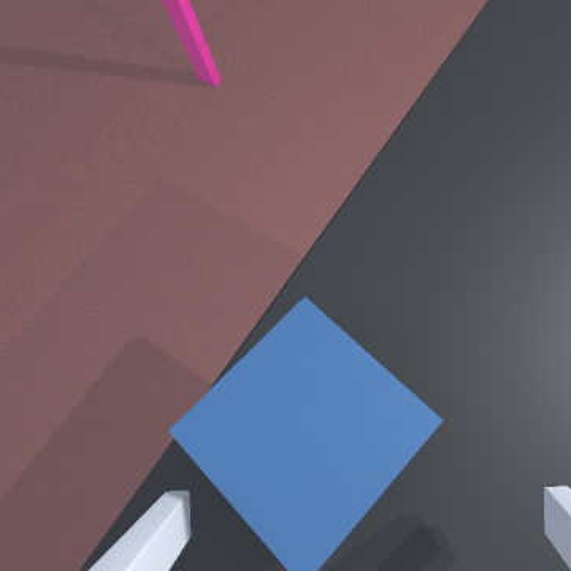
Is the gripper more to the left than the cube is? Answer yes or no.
No.
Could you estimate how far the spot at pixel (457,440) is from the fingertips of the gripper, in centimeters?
5.4 centimetres.
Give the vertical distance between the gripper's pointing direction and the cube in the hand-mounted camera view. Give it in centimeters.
Up 2.7 centimetres.
